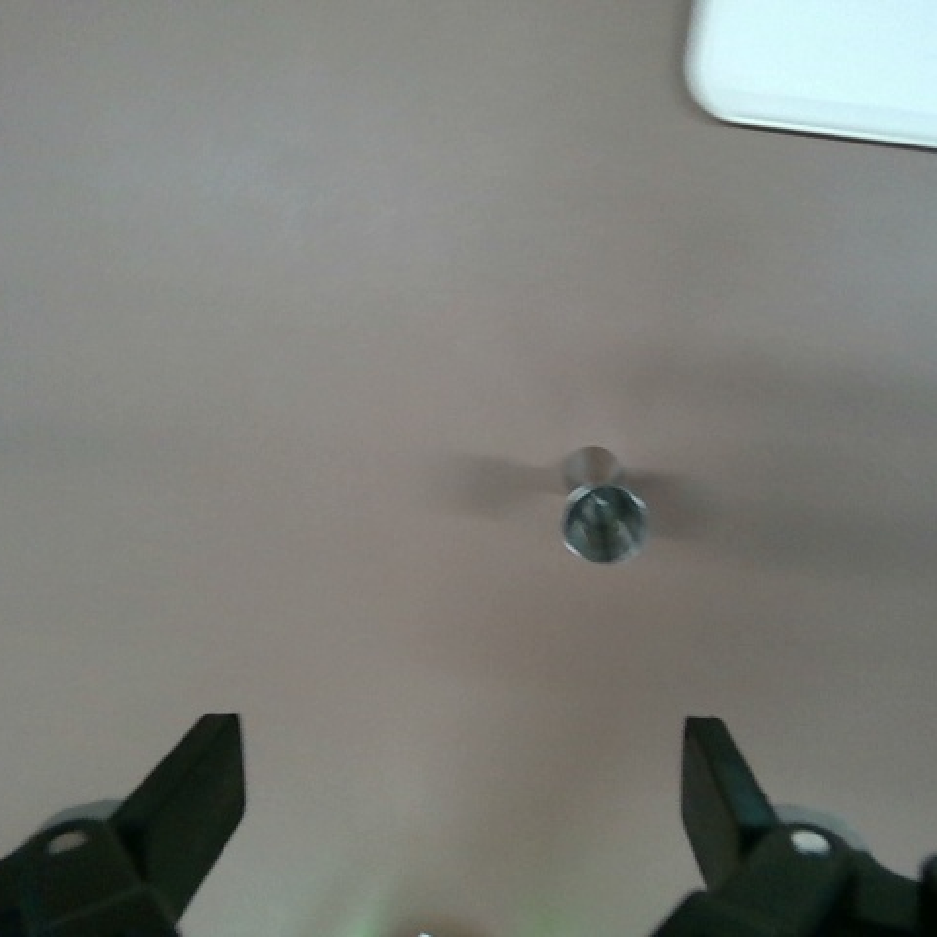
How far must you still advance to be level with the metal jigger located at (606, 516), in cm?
26.6

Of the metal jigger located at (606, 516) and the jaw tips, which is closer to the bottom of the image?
the jaw tips

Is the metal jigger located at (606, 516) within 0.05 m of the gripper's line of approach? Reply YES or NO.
NO

